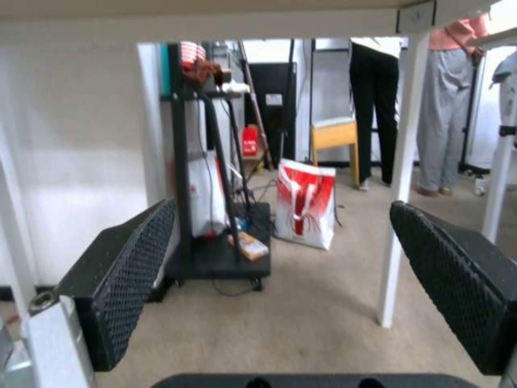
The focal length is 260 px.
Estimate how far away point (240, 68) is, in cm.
260.6
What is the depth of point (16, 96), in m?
0.829
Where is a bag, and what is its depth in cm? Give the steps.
Pixel: (304, 221)
Edge pixels: (277, 203), (333, 205)
Apparent size = sqrt((333 - 277)^2 + (205 - 203)^2) = 56 px
Real size: about 28.0 cm
Depth = focal length * real size / apparent size = 260 * 28.0 / 56 = 130.0 cm
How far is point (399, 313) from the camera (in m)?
0.897
